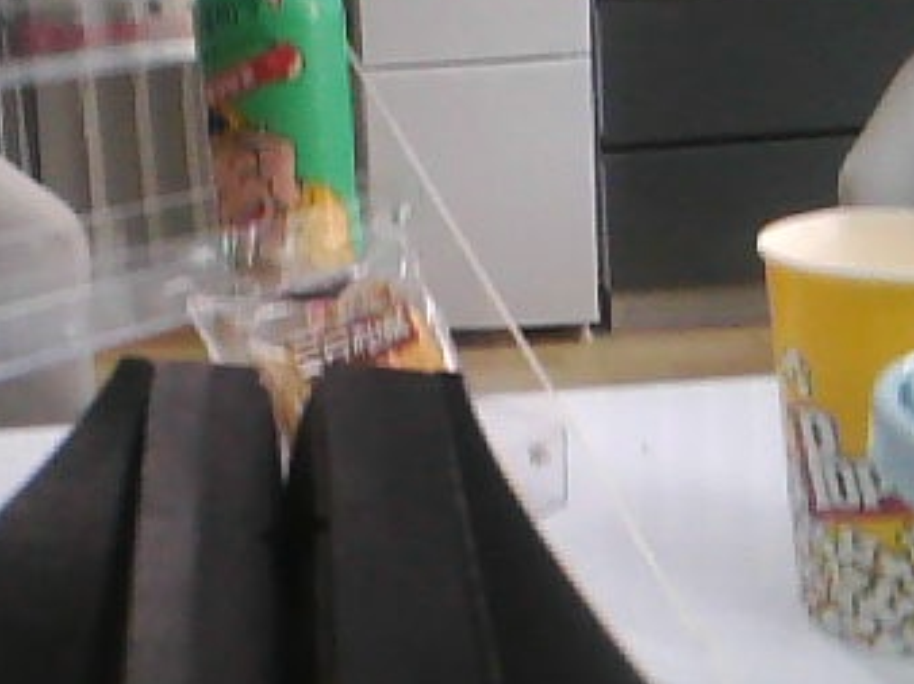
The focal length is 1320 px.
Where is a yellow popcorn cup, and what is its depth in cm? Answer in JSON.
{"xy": [874, 285], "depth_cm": 56.1}
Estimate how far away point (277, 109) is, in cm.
54.7
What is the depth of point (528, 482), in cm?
54.6
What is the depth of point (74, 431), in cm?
10.2
